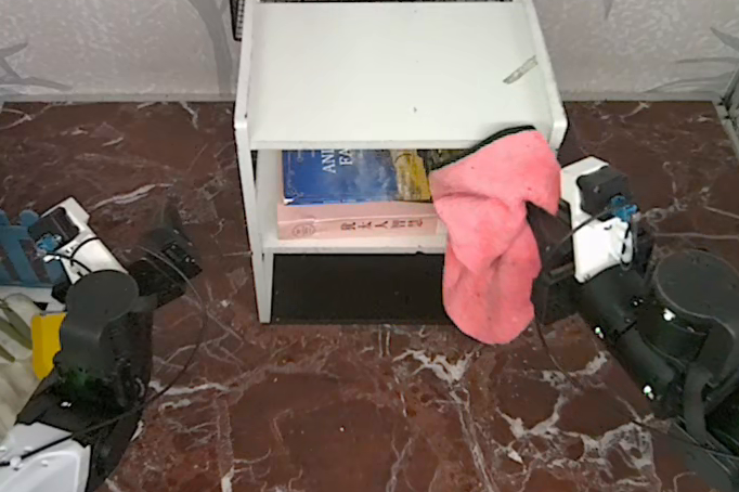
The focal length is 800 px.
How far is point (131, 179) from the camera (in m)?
1.14
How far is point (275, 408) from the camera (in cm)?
92.5
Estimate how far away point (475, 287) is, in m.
0.81
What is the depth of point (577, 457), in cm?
88.8
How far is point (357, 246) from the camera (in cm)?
85.5
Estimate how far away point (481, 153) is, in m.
0.71
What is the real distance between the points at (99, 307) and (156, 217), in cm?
14.4
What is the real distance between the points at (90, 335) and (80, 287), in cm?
4.8
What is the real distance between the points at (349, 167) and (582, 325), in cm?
31.0
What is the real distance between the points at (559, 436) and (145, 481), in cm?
46.3
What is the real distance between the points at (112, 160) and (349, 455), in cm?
54.9
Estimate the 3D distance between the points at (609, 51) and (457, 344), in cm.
53.8
